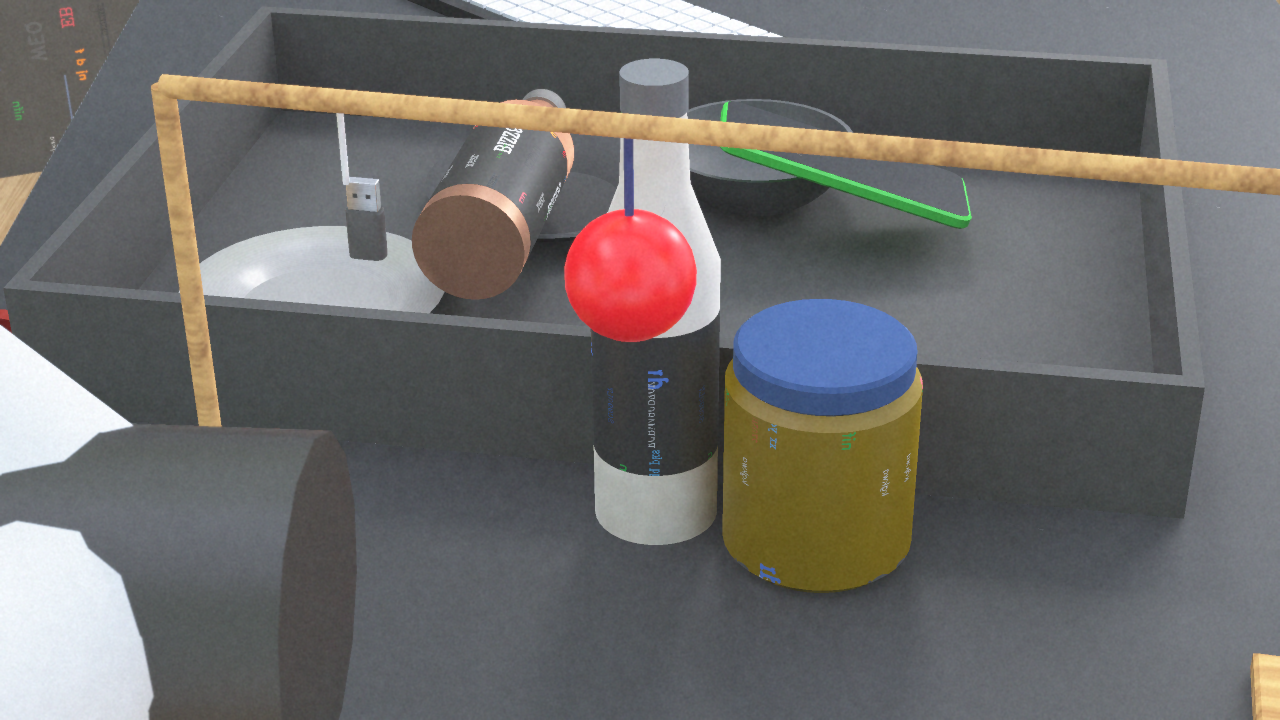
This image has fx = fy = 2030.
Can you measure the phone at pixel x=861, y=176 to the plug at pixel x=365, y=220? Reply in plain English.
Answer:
Close to 477 mm.
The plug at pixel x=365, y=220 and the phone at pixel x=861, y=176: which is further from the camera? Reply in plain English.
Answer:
It would be the phone.
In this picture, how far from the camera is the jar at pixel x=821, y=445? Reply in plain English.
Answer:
889 mm.
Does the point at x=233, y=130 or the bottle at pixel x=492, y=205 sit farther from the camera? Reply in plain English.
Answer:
The point at x=233, y=130, it's more distant.
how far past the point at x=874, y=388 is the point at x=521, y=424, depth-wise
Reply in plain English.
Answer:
Estimated 143 mm.
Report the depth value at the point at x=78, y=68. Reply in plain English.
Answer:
Around 3444 mm.
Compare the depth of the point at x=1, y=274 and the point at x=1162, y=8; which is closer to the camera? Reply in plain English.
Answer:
The point at x=1, y=274 is closest.
